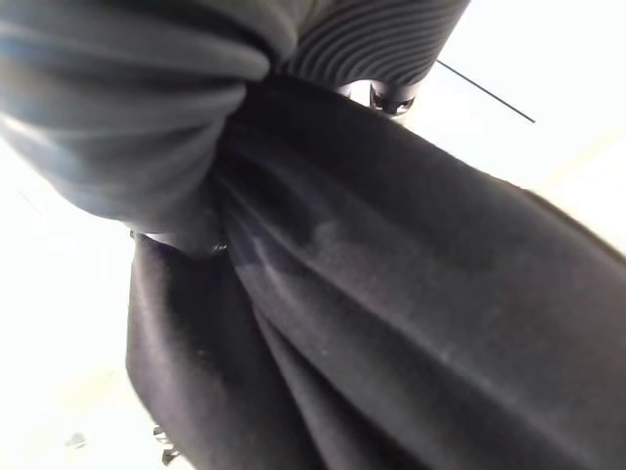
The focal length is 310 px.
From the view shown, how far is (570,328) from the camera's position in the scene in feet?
0.194

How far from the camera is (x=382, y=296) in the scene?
0.202 feet

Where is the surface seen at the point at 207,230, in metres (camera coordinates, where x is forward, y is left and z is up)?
(0.077, 0.022, 0.005)

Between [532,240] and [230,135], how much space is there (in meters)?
0.069

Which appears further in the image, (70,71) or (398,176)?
(398,176)

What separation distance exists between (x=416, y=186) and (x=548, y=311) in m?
0.035

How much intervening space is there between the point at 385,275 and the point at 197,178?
0.141 feet

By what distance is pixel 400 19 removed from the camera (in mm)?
74

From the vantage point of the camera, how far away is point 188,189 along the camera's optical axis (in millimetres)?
63

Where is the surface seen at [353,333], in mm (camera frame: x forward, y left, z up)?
(62, -11, -17)

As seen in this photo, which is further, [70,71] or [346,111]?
[346,111]

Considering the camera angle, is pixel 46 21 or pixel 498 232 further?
pixel 498 232

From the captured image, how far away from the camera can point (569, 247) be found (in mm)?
61

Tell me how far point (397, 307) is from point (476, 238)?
0.073 feet

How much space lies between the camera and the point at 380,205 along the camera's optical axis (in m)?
0.069

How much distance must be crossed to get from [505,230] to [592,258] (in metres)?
0.017

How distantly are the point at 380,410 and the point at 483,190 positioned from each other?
0.050 metres

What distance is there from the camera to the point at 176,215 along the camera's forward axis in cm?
6.7

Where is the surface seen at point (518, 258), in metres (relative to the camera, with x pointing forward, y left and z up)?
(0.062, -0.044, -0.002)

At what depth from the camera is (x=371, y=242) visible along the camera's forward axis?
65 mm

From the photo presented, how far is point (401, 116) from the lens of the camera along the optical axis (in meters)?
0.101
